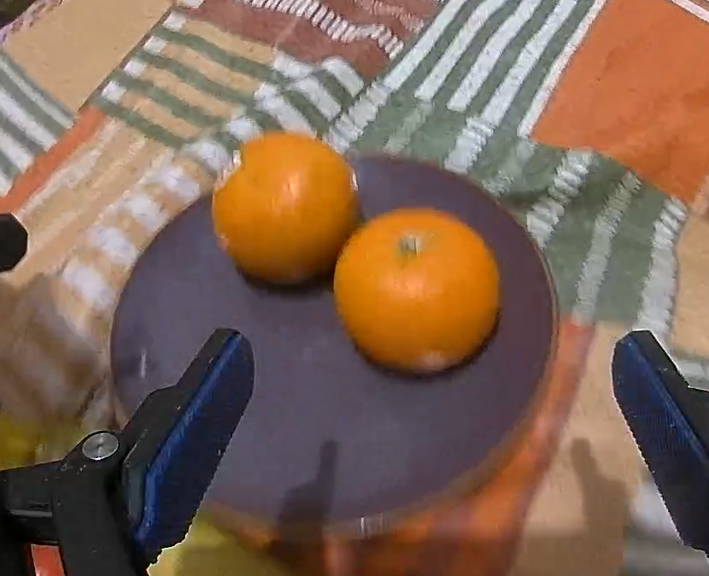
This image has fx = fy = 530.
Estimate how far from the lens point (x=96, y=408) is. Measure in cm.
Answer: Its depth is about 21.6cm.
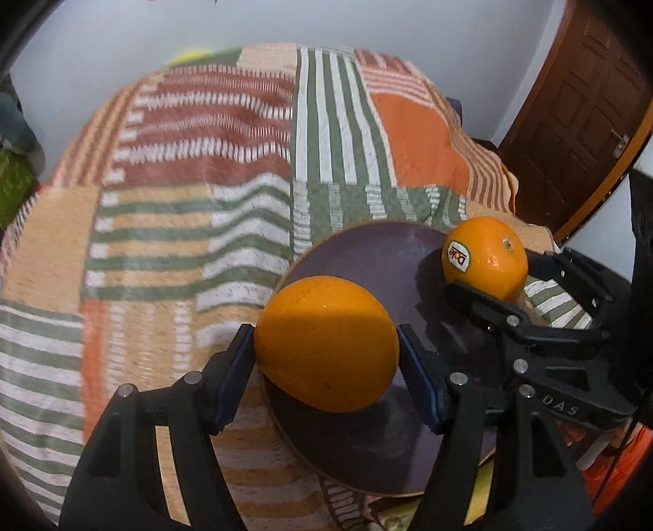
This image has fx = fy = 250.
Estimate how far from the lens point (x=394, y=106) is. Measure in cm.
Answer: Its depth is about 28.9cm.
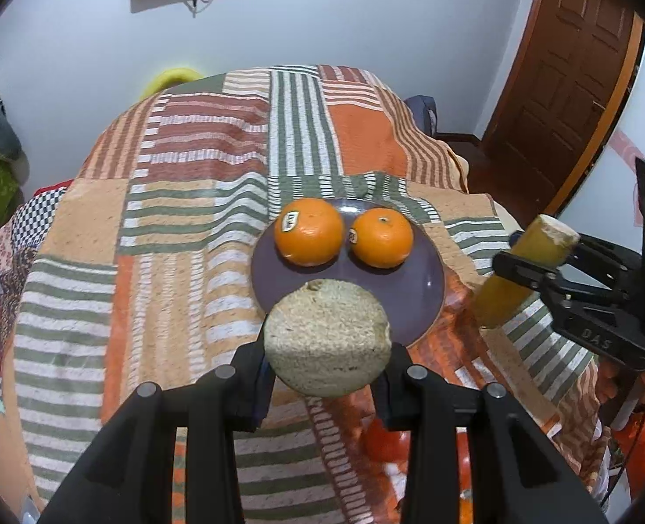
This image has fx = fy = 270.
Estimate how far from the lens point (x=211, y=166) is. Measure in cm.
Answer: Its depth is about 30.9cm.
